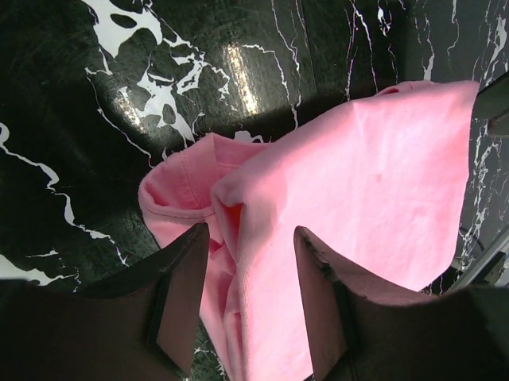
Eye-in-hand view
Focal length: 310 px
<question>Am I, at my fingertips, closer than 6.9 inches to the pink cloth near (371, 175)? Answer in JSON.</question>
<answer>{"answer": true}</answer>
